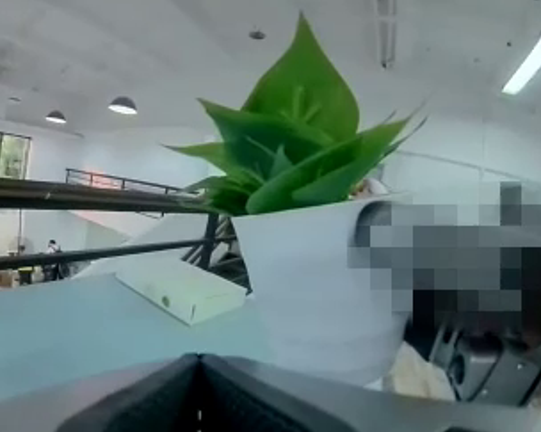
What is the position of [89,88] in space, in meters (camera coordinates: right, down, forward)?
(-4.117, -3.176, 5.036)

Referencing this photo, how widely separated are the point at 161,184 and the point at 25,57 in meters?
3.979

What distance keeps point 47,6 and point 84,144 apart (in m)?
4.109

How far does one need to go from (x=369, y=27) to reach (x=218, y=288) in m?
3.993

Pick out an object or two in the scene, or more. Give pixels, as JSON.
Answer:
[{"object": "potted plant", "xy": [306, 246]}]

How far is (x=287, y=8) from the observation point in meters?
3.098

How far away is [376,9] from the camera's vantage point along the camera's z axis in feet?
8.588

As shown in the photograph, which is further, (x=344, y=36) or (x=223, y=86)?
(x=223, y=86)

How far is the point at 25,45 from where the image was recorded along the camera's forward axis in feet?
10.106

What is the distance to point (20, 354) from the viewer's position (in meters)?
0.273

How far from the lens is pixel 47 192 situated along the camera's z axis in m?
0.552

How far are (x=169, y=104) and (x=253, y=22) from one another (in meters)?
2.371

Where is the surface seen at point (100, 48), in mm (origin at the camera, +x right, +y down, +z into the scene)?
(-2914, -3172, 3765)

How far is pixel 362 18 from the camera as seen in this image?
121.46 inches

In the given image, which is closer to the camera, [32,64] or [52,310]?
[52,310]

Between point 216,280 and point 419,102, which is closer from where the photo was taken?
point 216,280

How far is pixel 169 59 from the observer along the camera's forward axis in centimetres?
438.3

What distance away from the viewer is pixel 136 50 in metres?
3.977
